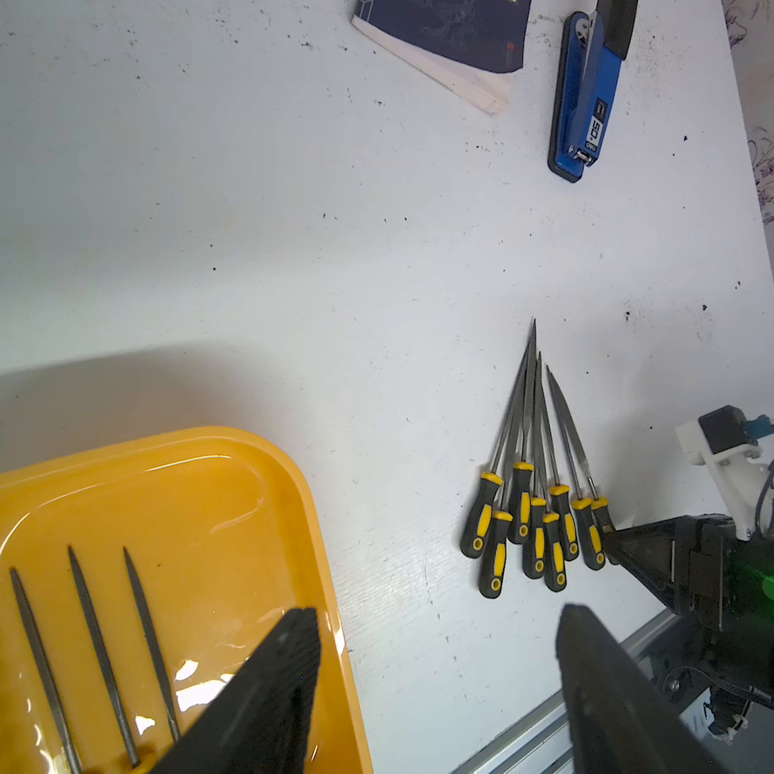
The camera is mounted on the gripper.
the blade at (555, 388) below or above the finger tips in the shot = Above.
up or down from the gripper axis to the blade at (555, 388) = Down.
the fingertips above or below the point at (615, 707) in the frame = Above.
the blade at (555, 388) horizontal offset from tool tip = 4 inches to the right.
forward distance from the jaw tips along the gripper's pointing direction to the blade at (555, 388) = 11 inches.
